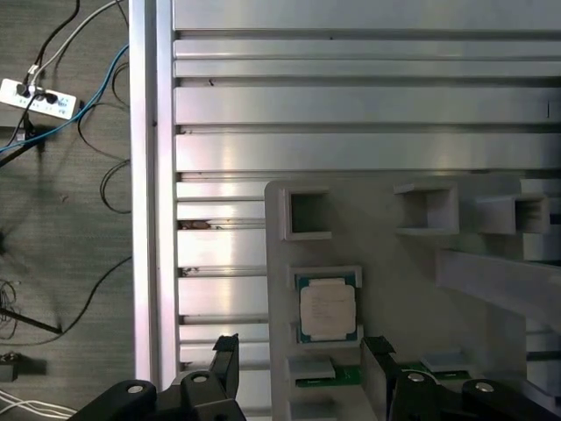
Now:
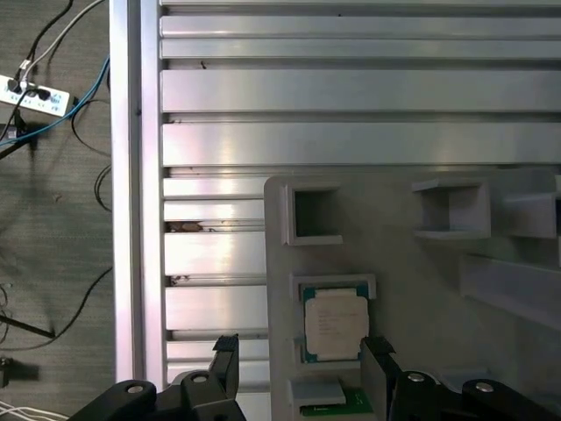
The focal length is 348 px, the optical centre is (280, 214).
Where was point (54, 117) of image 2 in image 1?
[61, 120]
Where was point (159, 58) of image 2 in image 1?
[173, 76]
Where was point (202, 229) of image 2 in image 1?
[210, 227]
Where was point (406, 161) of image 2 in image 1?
[389, 167]
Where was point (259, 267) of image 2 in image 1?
[260, 260]
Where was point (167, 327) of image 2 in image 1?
[180, 313]
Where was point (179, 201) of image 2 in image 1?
[190, 202]
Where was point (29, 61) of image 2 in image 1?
[37, 66]
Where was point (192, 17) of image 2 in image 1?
[201, 41]
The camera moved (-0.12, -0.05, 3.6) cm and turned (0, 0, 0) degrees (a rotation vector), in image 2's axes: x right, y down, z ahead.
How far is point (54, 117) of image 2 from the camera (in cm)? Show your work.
In image 1: (61, 120)
Lens distortion: small
Corrected for the turn = (61, 120) rotated by (0, 0, 0) degrees = (61, 120)
Parallax in x = 61 − 54 = 7 px, too small to triangulate
Depth ≈ 105.5 cm
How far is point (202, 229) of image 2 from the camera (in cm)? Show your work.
In image 1: (210, 227)
Lens distortion: small
Corrected for the turn = (210, 227) rotated by (0, 0, 0) degrees = (210, 227)
Parallax in x = 210 − 202 = 8 px, too small to triangulate
Depth ≈ 25.5 cm
